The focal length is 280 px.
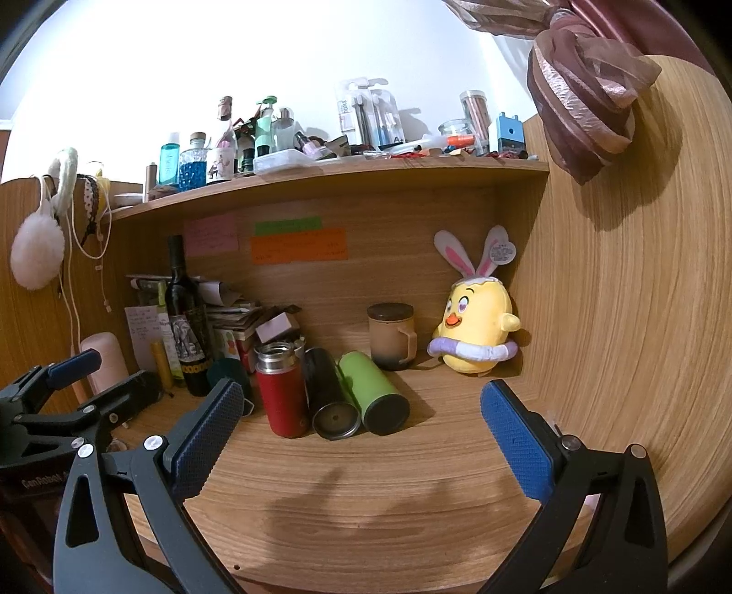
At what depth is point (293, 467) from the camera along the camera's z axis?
299 mm

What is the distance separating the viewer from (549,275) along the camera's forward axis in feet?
1.160

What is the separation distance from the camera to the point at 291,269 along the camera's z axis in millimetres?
587

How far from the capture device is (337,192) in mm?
485

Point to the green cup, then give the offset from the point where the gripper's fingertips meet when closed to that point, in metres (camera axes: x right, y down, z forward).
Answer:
[374,392], offset (0.017, 0.079, 0.227)

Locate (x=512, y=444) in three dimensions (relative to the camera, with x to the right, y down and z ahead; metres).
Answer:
(0.052, 0.049, 0.079)

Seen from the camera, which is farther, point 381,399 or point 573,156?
point 381,399

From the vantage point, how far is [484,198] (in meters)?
0.527

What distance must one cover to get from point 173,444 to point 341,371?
0.400 m

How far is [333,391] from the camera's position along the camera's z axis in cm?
36.7

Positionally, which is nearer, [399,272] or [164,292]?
[164,292]

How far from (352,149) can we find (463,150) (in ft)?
0.491

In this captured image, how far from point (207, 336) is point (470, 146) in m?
0.539

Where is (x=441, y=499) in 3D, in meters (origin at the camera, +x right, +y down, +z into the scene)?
(0.086, 0.207, 0.237)

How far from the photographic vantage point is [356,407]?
35.6 centimetres

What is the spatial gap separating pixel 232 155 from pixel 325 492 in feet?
1.583

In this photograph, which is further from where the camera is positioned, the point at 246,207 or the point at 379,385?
the point at 246,207

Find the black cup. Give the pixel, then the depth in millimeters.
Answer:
(330, 400), 347 millimeters

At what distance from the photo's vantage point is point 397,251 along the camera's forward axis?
56.9 centimetres

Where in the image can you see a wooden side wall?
(617, 320)
